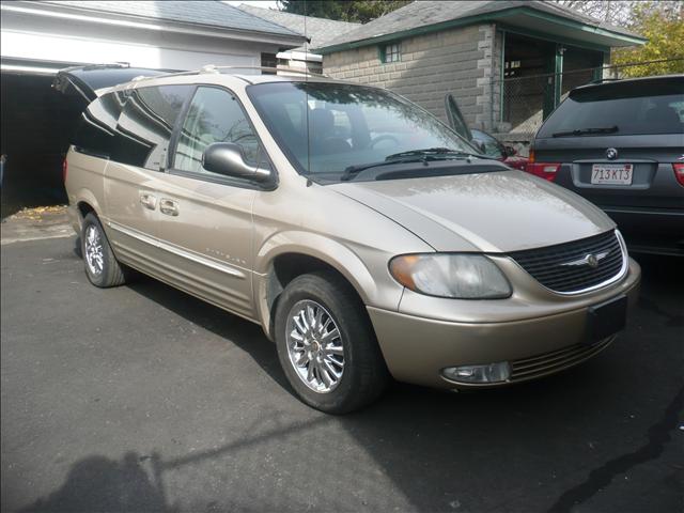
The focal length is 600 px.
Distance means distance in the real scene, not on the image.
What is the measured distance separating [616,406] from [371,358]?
131cm

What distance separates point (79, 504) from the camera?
2.44 meters

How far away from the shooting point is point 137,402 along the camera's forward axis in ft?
10.9

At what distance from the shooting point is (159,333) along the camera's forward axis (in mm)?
4410

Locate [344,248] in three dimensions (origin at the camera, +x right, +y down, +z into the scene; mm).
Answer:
(13, -38, 2857)

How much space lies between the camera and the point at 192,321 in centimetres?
467

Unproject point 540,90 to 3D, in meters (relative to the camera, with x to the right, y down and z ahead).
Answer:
(3.16, -2.65, 9.57)

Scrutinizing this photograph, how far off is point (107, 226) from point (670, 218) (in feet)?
14.4

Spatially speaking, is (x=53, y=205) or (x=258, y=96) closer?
(x=258, y=96)

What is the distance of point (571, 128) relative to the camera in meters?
4.82

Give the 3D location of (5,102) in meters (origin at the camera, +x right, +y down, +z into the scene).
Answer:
(-8.98, -4.13, 16.03)

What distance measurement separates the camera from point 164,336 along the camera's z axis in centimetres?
436

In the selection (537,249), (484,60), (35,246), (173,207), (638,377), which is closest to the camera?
(537,249)

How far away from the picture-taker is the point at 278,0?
19.5 feet

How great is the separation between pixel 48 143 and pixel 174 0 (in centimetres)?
733

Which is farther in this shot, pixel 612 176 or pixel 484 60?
pixel 484 60

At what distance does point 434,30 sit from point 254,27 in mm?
3515

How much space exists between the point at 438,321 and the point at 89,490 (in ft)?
5.39

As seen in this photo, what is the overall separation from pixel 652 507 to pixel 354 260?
1.56m

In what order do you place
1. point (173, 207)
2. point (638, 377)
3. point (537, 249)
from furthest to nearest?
point (173, 207) > point (638, 377) > point (537, 249)

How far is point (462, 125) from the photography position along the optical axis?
5477 mm

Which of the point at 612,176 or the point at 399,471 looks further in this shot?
the point at 612,176

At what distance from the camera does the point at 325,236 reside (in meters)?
2.96
